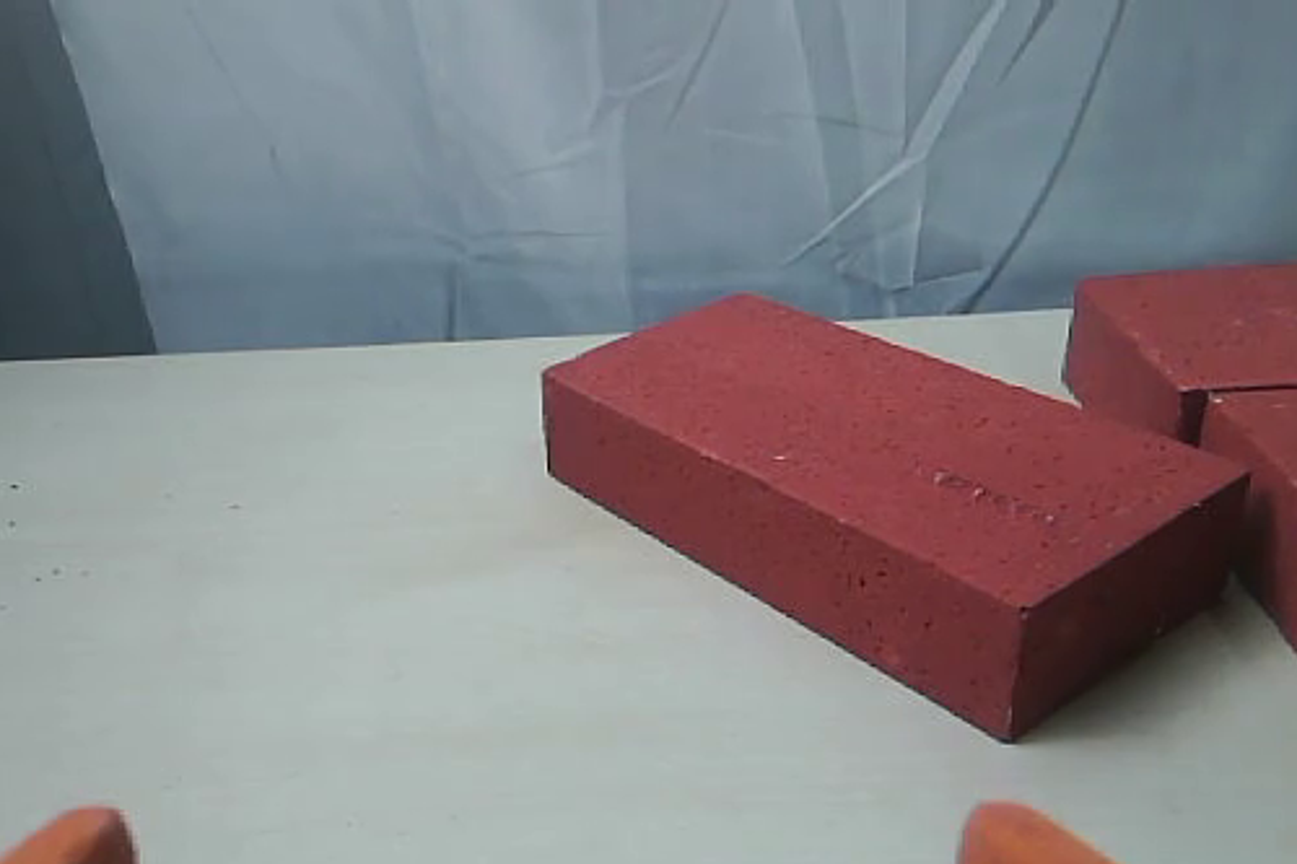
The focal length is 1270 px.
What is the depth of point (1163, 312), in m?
0.532
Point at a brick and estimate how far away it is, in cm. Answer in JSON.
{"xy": [976, 533], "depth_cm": 40.5}
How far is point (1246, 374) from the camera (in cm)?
47.7
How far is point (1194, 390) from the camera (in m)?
0.473
